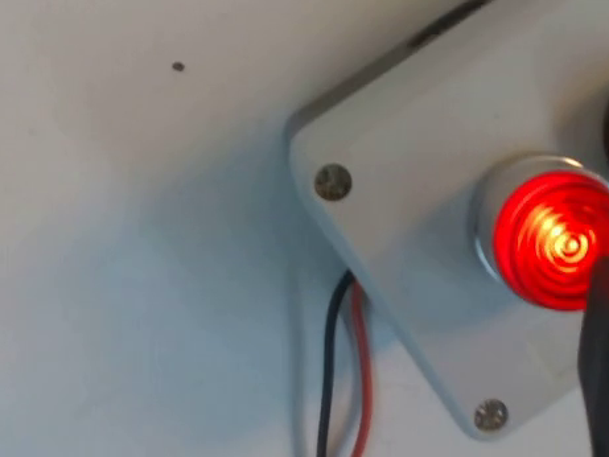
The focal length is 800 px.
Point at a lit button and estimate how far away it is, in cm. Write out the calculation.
Location: (562, 238)
Edge pixels: (501, 279), (595, 175)
Apparent size = sqrt((595 - 501)^2 + (279 - 175)^2) = 140 px
Real size: about 2.4 cm
Distance = focal length * real size / apparent size = 800 * 2.4 / 140 = 13.7 cm
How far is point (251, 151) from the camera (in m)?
0.21
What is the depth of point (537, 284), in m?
0.14
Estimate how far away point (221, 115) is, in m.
0.21
